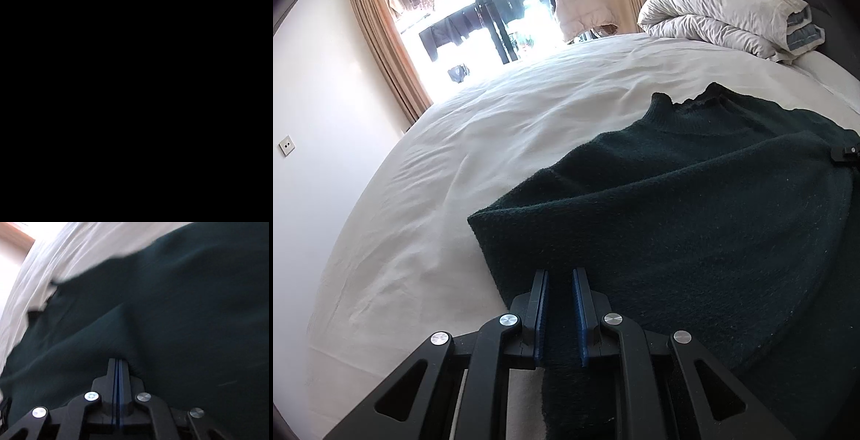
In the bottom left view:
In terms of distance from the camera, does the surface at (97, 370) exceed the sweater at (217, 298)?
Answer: yes
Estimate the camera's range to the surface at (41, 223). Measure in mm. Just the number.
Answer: 2165
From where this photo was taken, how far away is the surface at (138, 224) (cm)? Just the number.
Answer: 23.6
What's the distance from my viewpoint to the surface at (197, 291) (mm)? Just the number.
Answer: 132
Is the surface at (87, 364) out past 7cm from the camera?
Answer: yes
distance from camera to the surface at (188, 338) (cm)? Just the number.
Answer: 12.5
